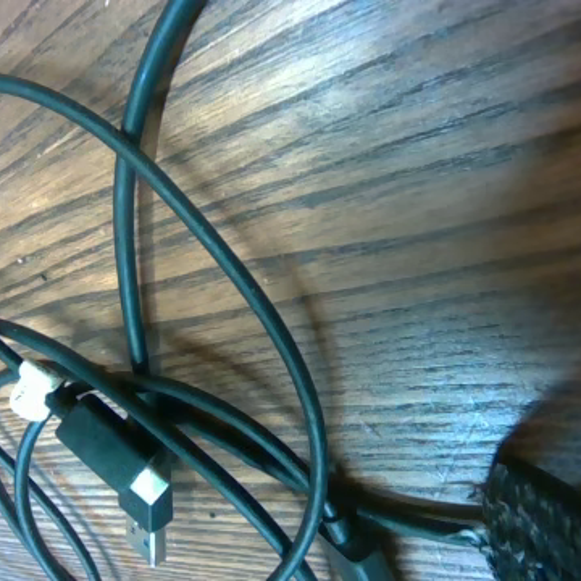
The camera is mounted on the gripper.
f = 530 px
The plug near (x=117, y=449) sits 3 centimetres from the gripper's fingertips.
